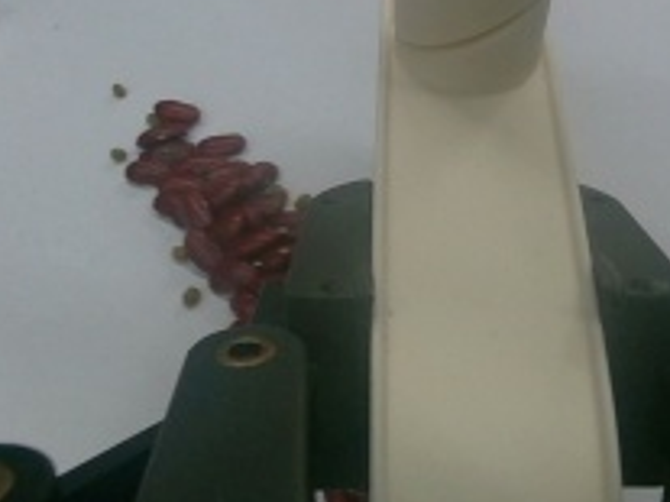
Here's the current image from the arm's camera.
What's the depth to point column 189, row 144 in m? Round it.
0.23
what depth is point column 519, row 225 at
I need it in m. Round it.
0.09
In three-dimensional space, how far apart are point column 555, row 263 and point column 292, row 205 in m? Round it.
0.14
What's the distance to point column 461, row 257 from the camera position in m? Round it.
0.08
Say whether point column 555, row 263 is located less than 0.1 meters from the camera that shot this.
Yes.
